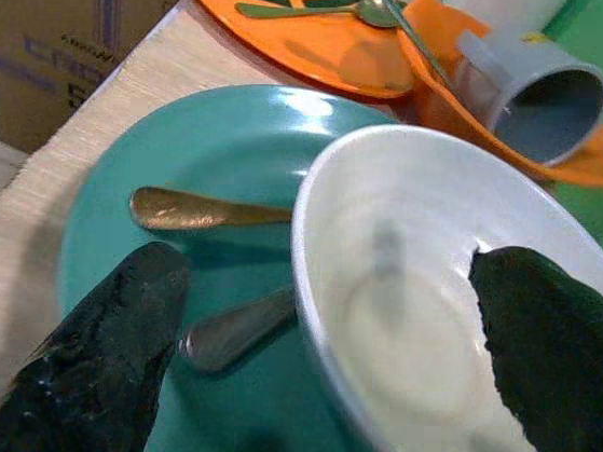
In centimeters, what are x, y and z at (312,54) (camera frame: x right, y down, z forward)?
(0.7, -11.3, 29.2)

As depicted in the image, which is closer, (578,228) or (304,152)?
(578,228)

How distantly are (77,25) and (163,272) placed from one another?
0.799 meters

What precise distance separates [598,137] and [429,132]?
185 millimetres

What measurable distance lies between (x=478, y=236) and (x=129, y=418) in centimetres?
15.9

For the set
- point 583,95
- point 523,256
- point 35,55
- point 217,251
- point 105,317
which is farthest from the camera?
point 35,55

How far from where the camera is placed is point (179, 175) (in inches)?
7.03

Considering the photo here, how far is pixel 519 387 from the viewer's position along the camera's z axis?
0.273ft

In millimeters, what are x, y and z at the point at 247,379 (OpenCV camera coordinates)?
(-18, 52, 148)

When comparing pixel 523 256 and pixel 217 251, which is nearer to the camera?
pixel 523 256

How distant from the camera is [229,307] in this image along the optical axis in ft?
0.524

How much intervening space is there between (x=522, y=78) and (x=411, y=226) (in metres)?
0.133

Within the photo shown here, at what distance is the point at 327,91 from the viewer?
0.278 meters

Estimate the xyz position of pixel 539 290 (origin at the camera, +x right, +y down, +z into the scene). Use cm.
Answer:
(4.3, 1.2, 7.9)

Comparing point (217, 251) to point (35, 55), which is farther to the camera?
point (35, 55)

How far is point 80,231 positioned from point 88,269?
0.013m

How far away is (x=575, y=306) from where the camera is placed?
7.1 cm

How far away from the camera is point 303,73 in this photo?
27.1 centimetres

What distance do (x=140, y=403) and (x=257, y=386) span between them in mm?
80

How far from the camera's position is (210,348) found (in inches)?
5.77

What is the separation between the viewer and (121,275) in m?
0.078

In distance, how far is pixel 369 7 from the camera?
366 mm

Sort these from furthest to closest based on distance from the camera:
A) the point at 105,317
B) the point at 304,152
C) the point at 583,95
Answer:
1. the point at 583,95
2. the point at 304,152
3. the point at 105,317
